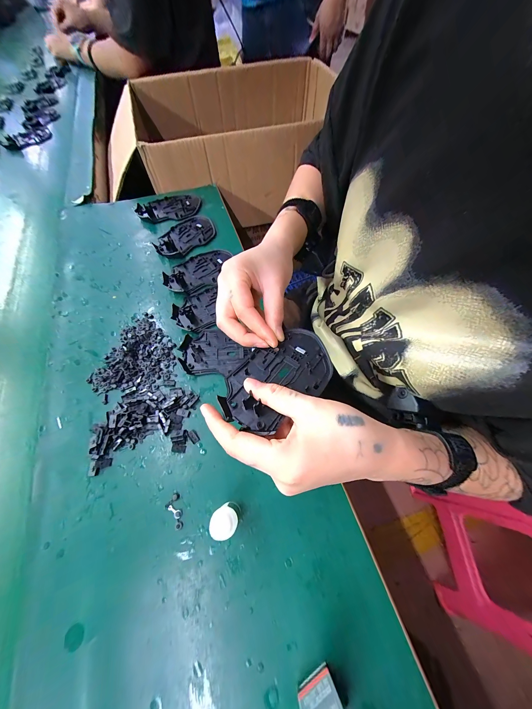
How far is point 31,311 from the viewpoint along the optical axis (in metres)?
0.329

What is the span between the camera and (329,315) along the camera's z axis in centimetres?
29.7

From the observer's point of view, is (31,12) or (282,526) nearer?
(282,526)

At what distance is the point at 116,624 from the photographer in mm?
185

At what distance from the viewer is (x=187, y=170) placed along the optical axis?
0.524 metres

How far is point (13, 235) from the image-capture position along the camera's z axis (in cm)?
40.0

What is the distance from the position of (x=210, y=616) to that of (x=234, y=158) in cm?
66.9

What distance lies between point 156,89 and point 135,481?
35.65 inches

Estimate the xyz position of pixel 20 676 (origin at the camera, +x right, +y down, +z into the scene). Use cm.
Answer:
(-19.1, 25.1, 17.7)

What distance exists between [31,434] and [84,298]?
0.193 metres

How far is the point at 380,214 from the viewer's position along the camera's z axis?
0.670 ft

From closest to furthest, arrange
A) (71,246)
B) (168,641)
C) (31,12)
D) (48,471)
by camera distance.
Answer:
(168,641), (48,471), (71,246), (31,12)

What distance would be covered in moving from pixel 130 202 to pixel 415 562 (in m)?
1.326

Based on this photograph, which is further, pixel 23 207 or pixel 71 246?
pixel 23 207

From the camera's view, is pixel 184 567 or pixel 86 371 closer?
pixel 184 567

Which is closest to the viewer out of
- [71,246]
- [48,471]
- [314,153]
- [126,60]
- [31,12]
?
[48,471]

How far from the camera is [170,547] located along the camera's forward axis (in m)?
0.209

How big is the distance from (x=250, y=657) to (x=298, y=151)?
74.8 centimetres

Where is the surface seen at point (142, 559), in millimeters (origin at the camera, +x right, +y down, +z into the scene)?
(-111, 184, 204)

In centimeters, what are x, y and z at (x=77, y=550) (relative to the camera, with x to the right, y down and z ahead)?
(-17.2, 17.9, 20.7)

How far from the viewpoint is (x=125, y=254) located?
1.261ft

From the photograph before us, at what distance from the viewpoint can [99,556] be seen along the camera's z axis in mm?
205

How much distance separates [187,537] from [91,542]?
0.291ft
